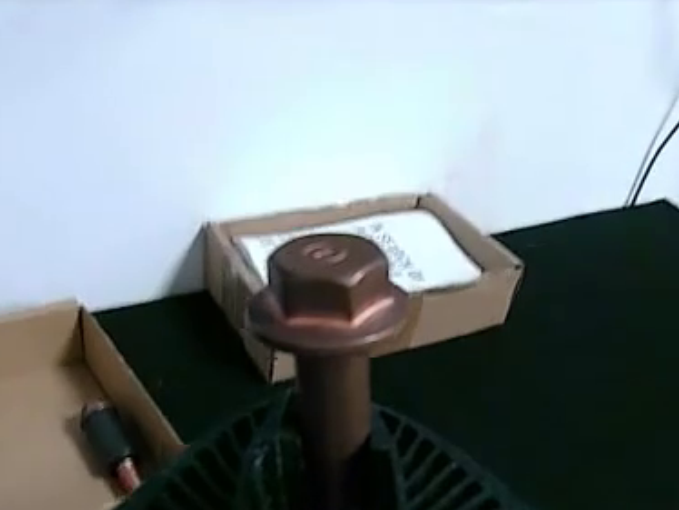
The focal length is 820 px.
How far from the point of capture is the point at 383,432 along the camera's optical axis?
118 millimetres

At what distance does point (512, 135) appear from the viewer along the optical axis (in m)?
0.613

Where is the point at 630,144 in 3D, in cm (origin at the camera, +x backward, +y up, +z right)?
(-69.1, 9.4, 24.8)

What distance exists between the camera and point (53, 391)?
442 millimetres

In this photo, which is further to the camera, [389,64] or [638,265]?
[638,265]

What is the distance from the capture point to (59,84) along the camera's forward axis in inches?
16.80

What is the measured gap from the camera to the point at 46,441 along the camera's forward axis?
41.3 centimetres

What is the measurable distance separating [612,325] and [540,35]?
0.688ft

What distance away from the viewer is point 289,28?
18.69 inches

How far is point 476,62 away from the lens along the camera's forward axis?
55.7 cm

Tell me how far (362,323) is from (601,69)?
0.571 metres

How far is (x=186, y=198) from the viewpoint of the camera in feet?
1.637

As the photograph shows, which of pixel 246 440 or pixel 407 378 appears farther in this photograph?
pixel 407 378

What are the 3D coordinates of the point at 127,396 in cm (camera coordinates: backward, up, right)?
(-41.8, -7.2, -10.6)

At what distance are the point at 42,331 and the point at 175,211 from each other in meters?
0.104

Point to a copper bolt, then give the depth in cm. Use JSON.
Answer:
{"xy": [336, 407], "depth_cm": 11.5}

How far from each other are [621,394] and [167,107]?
0.323m

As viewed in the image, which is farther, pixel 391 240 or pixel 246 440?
pixel 391 240
